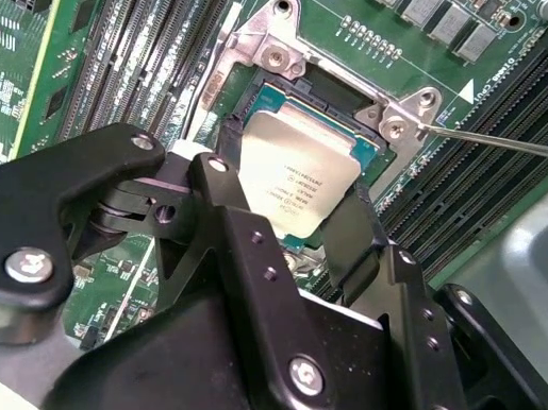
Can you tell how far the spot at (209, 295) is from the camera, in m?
0.076 m from the camera.
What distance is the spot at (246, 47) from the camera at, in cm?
About 13.0 cm from the camera.
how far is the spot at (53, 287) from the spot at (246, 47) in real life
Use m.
They're about 0.096 m apart.
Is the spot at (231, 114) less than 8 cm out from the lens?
nope
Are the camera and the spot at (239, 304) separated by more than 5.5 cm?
yep
